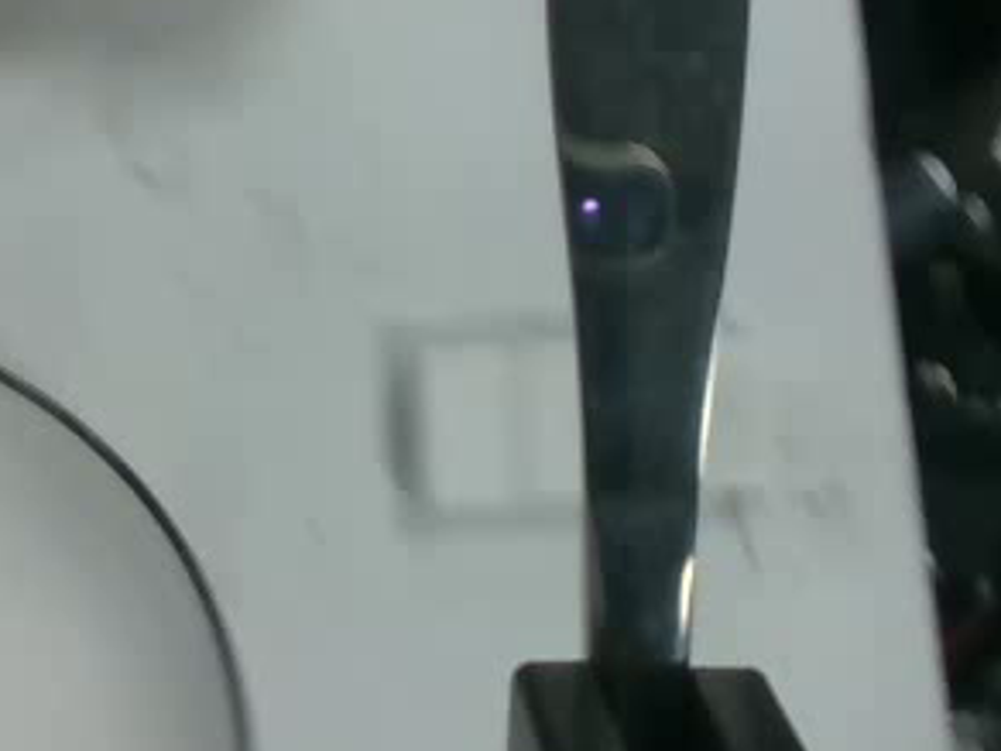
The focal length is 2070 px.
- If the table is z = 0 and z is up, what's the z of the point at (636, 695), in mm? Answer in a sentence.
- It's 245 millimeters up.
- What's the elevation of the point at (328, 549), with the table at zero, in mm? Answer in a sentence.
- Its height is 0 millimeters.
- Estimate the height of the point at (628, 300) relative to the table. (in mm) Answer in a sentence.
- Its height is 245 millimeters.
